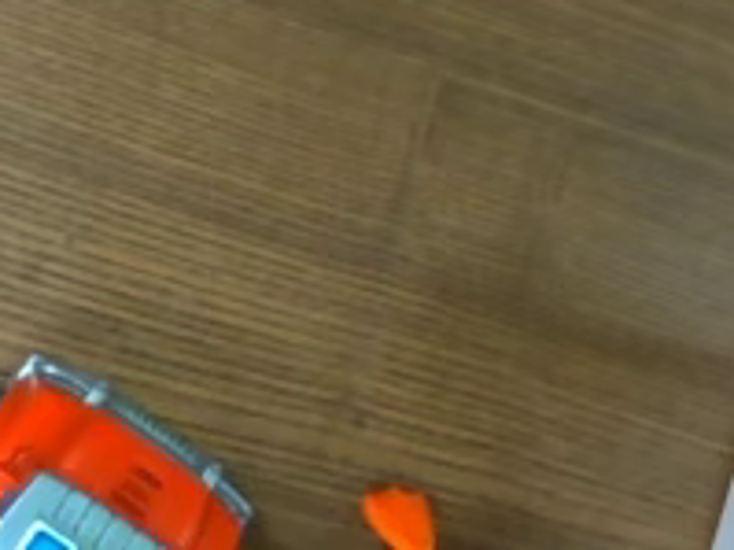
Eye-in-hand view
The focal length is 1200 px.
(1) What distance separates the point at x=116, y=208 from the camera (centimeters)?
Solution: 25.9 centimeters
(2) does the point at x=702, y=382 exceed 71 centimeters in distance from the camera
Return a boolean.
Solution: false
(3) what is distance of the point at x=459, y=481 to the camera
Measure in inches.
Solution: 11.2 inches
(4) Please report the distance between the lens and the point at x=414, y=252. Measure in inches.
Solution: 11.2 inches
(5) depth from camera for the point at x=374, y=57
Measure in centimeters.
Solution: 28.6 centimeters
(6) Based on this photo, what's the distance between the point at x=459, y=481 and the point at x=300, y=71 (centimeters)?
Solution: 10.2 centimeters
